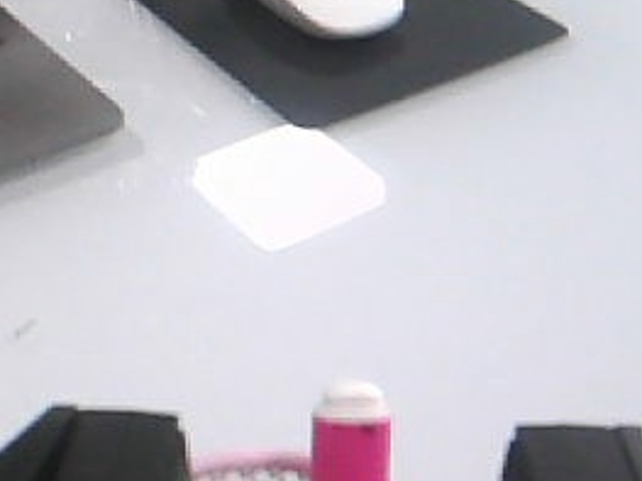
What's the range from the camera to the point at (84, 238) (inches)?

18.4

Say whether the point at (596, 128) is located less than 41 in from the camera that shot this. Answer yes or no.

yes

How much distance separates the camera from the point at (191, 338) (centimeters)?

42.3

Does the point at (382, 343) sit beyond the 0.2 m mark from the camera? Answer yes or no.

yes

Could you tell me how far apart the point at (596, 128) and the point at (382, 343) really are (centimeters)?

17.1

